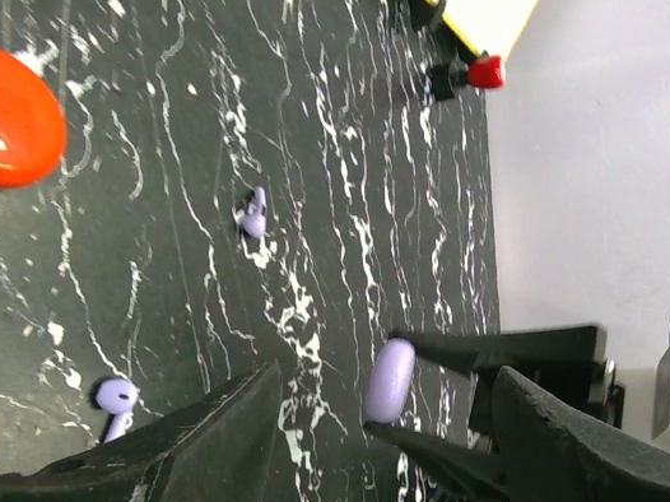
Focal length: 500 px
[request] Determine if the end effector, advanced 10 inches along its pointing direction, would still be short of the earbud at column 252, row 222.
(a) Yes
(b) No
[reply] b
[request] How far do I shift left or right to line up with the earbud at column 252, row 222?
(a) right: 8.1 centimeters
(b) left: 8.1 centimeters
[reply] b
